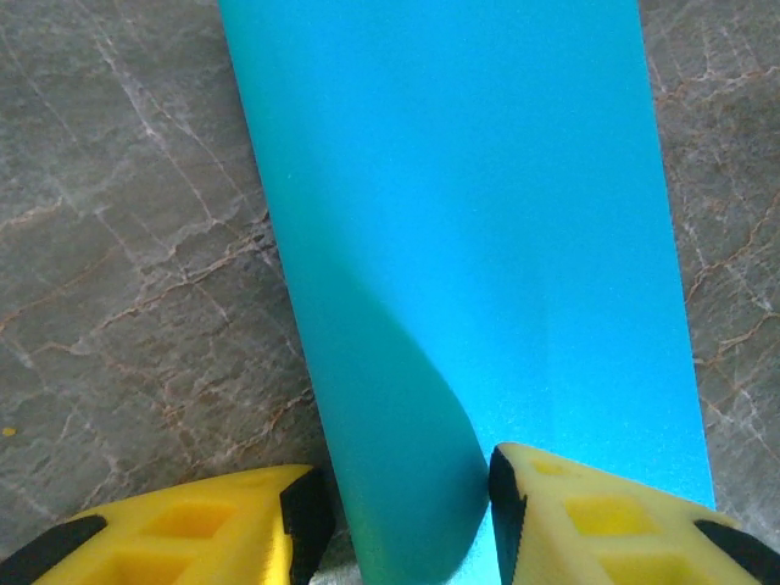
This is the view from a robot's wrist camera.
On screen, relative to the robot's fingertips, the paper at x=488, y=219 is higher.
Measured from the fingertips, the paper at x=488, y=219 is 5.2 centimetres away.
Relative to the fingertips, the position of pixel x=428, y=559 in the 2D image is lower.
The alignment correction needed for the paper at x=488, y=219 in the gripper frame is 1.8 centimetres right and 4.5 centimetres up.
